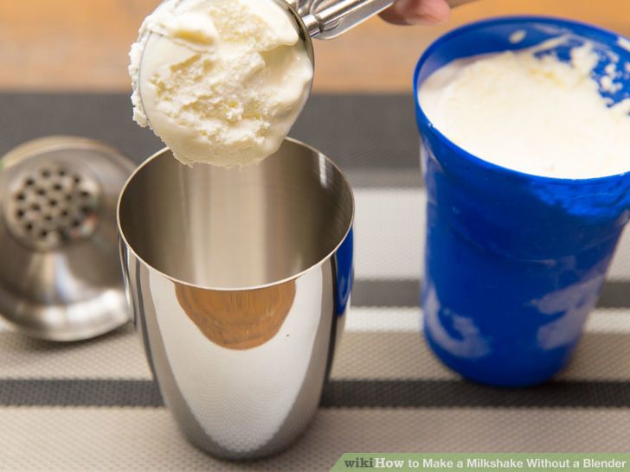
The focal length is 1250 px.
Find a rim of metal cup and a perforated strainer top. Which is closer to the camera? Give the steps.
Rim of metal cup: at (239, 288), depth: about 44.4 cm
Perforated strainer top: at (53, 206), depth: about 53.9 cm
Compare the depths: 44.4 < 53.9
Closer to the camera: rim of metal cup
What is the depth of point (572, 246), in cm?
46.6
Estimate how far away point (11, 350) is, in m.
0.534
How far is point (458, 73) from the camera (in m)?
0.502
